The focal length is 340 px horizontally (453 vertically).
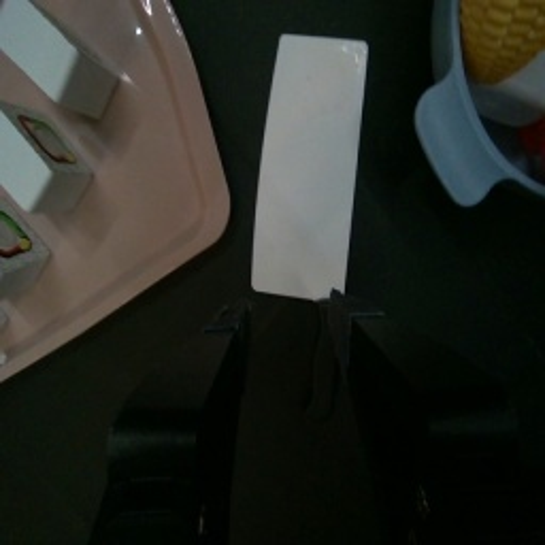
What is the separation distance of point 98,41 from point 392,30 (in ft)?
0.52

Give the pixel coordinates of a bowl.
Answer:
(501, 107)

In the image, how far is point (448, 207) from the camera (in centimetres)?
17.5

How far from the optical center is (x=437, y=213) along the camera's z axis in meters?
0.17

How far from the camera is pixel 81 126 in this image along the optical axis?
0.618 ft

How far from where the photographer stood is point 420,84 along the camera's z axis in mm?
172

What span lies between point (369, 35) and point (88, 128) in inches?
6.25

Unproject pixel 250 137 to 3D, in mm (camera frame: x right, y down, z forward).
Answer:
(-13, -54, 181)

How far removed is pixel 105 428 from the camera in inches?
7.85

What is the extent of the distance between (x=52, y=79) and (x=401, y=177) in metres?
0.18

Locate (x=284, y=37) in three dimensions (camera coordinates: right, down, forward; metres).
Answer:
(0.005, -0.092, 0.175)

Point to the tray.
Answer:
[94,203]

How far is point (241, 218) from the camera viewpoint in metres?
0.18

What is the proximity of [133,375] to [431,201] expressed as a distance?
18.2 centimetres

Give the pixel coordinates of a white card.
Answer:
(309, 182)

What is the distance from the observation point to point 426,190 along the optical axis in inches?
6.89

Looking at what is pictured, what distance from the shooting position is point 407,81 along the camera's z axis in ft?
0.56
